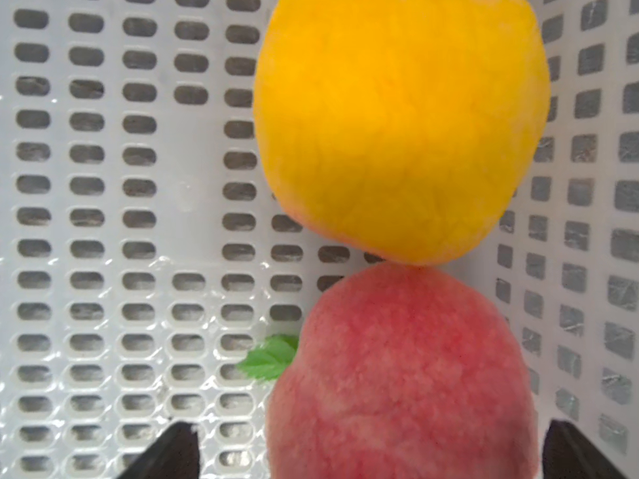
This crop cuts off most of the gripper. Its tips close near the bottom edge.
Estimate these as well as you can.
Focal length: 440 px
For the fingertips to be even with the yellow fruit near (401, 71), the arm must advance 22 millimetres.
The distance separating the green leaf near (266, 363) from the fingertips is 58 millimetres.
To be in line with the yellow fruit, the fingertips should slide 6 millimetres to the right.
